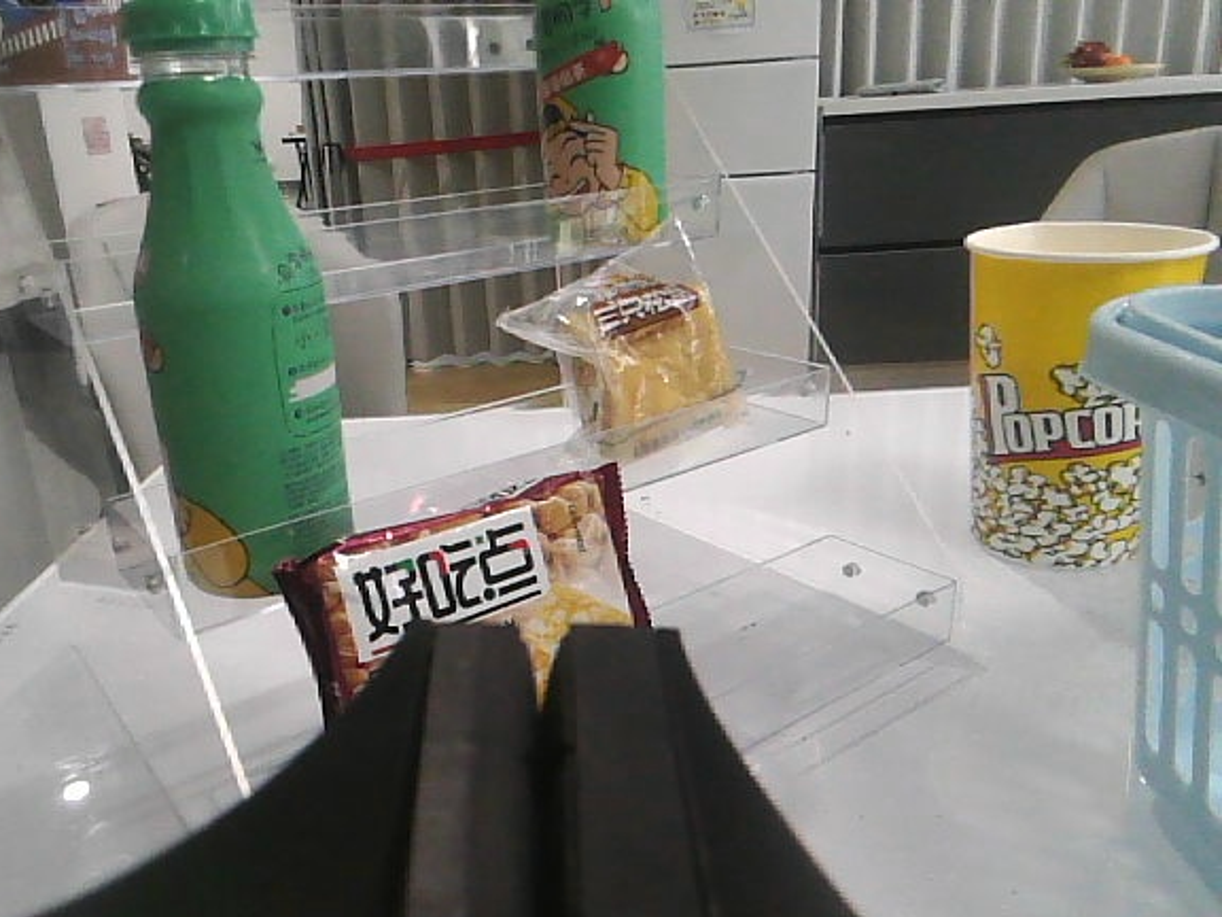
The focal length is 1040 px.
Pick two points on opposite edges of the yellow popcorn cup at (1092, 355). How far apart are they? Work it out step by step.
Physical size ≈ 19.8 cm
Endpoints: (1092, 221), (1092, 567)
Size in the image = 567 - 221 = 346 px
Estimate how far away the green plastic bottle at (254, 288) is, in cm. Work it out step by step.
Physical size ≈ 6.4 cm
Endpoints: (133, 307), (322, 278)
Size in the image = √((322 - 133)² + (307 - 278)²) = 191 px
Depth = focal length · physical size / size in the image = 1040 · 6.4 / 191 = 34.8 cm
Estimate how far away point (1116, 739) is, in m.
0.431
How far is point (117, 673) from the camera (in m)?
0.534
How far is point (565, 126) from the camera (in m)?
0.519
